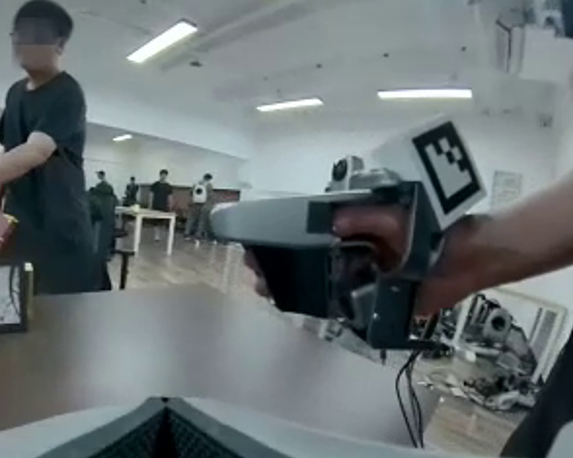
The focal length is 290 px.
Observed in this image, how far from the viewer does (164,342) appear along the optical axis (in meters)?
0.545

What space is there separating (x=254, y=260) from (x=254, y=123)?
6.622 metres

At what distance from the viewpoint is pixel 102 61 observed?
368.3 cm

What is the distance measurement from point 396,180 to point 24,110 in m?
1.201

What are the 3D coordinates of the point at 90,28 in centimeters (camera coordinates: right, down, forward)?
(-249.7, -304.1, 319.1)

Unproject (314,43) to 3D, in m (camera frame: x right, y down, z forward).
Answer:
(0.531, -2.535, 3.972)

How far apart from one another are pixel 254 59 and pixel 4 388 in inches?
200.15

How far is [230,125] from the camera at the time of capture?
5.935 meters

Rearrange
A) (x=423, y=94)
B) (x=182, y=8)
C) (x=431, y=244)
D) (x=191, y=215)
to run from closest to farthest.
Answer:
(x=431, y=244)
(x=182, y=8)
(x=423, y=94)
(x=191, y=215)

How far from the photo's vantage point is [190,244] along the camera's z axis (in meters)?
5.771

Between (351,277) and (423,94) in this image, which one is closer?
(351,277)

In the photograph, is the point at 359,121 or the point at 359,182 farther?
the point at 359,121

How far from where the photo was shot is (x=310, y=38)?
12.622ft

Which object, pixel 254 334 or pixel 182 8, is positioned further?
pixel 182 8

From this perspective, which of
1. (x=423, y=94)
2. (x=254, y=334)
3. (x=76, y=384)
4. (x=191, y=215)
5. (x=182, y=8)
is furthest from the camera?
(x=191, y=215)

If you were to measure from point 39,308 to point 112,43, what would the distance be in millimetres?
4812

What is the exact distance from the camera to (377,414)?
0.486 meters

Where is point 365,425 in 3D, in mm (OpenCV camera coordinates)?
(149, 309, 444)

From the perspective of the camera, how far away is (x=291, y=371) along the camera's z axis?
0.569 meters

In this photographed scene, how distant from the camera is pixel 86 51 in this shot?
3437 millimetres

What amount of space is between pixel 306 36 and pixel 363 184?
4.413 metres

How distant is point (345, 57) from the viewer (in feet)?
13.819

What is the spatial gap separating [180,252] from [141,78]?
10.536 ft
